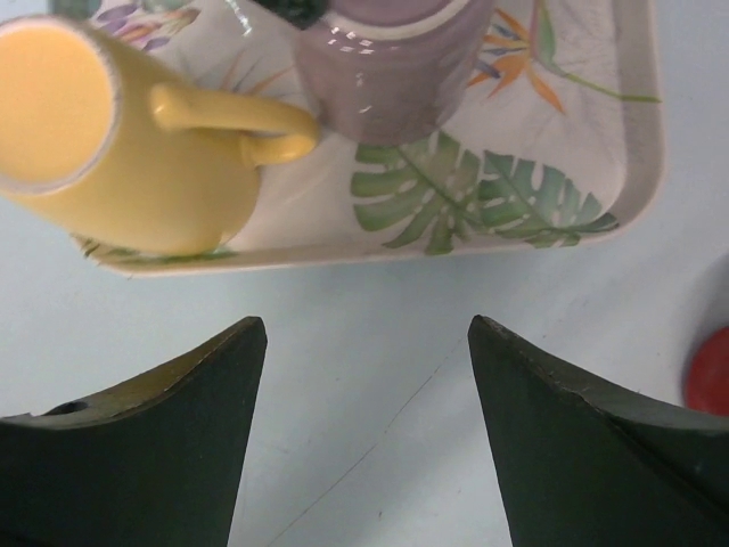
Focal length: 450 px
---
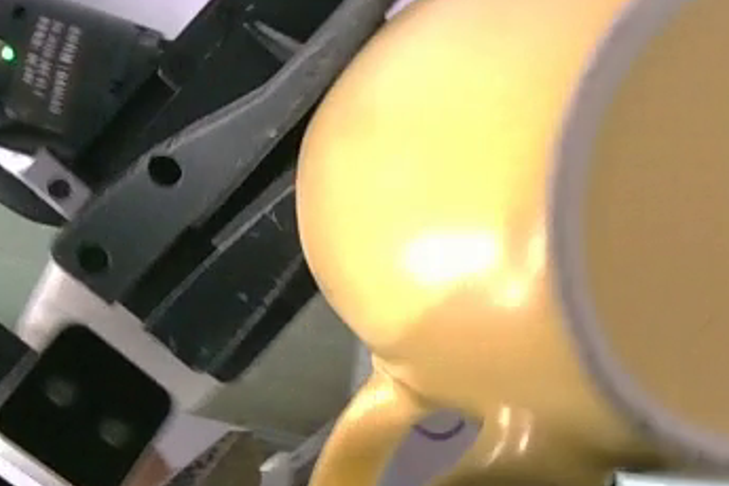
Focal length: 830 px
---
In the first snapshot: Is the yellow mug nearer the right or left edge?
Left.
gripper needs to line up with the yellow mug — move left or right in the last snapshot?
Right.
